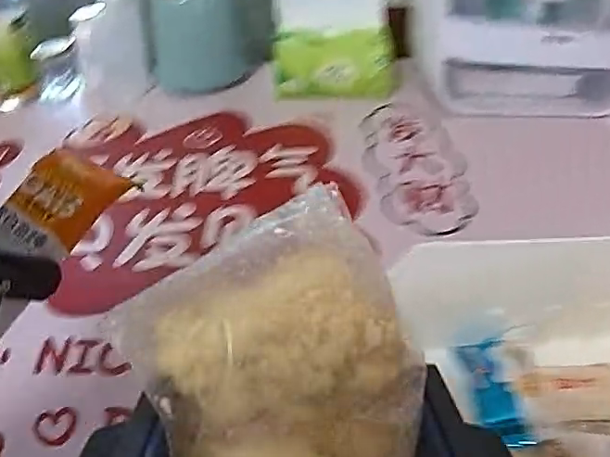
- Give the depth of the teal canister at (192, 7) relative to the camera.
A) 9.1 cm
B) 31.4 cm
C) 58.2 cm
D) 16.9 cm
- C
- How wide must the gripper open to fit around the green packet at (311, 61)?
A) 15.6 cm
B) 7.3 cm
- B
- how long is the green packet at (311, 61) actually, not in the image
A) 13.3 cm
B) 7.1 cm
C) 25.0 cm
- A
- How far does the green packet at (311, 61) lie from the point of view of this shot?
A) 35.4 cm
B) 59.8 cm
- B
